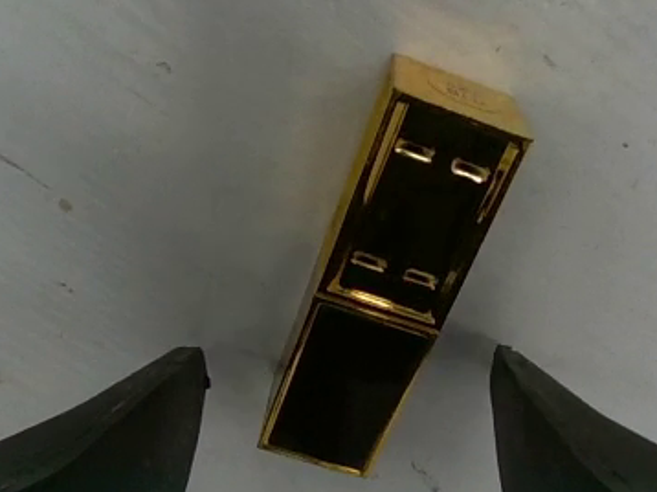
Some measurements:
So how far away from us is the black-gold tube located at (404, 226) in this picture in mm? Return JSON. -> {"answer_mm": 115}
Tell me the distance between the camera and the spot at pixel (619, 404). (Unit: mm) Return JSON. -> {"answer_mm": 153}
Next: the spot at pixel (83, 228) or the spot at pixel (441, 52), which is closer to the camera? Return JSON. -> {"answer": "spot at pixel (441, 52)"}
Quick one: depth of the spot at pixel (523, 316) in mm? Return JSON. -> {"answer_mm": 145}
